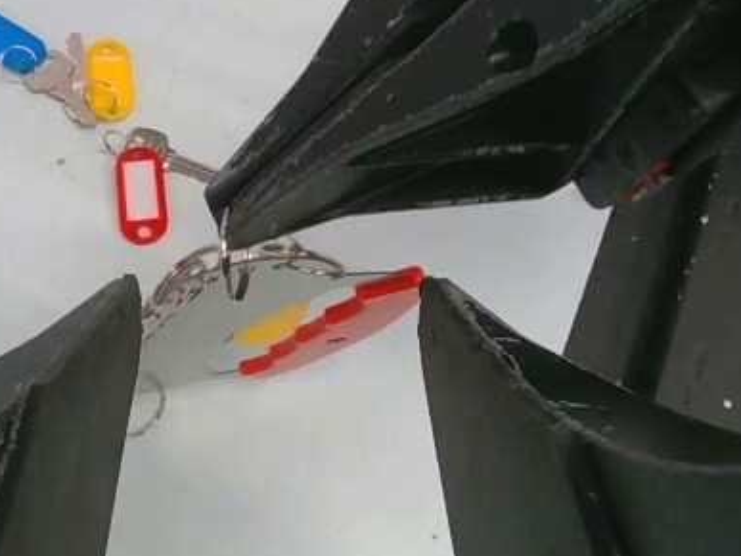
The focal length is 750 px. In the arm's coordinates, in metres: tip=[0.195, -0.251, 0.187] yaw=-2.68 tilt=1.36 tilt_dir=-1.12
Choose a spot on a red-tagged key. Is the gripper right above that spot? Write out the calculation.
Red-tagged key: at (140, 194)
Spot straight below the gripper: (257, 449)
Offset right in the image ≈ -0.056 m
Offset up in the image ≈ 0.113 m
Image right, in the arm's axes = (cos(yaw), sin(yaw)) = (cos(-2.68), sin(-2.68)) = (-0.895, -0.445)
Image up, in the arm's axes = (-sin(yaw), cos(yaw)) = (0.445, -0.895)
Move = offset right × image right + offset up × image up = -0.056 × (-0.895, -0.445) + 0.113 × (0.445, -0.895) = (0.100, -0.076) m
Target = tip + move = (0.195, -0.251) + (0.100, -0.076) = (0.295, -0.327) m
Distance to move = √(0.100² + (-0.076)²) = 0.126 m
Lined up (within 0.02 m)? 0.126 ≥ 0.02, so no
